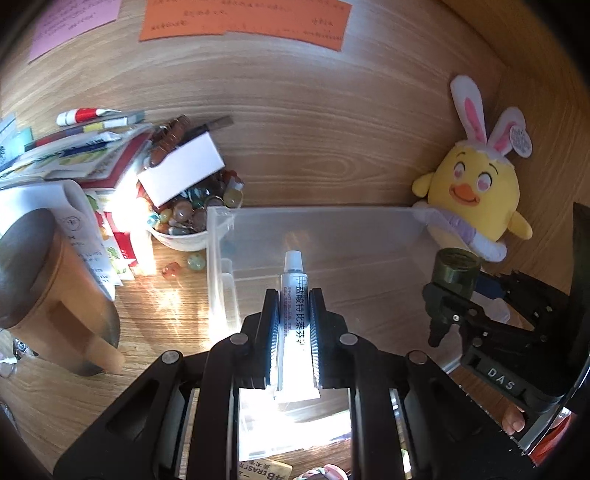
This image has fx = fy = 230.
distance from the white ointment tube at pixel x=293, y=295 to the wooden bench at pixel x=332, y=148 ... 21.8 cm
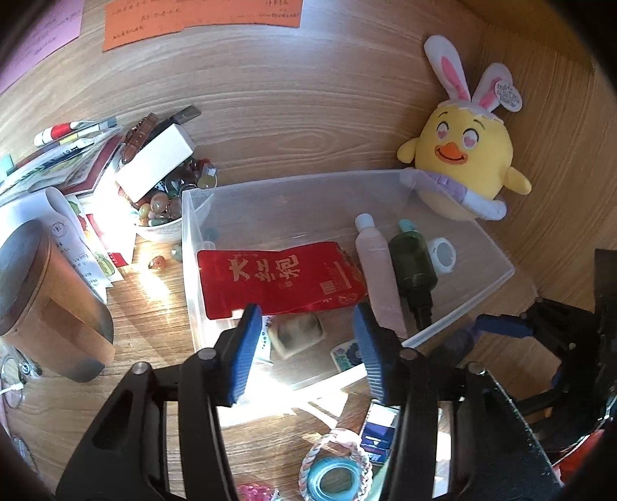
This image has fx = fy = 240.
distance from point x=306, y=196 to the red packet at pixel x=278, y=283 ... 8.8 cm
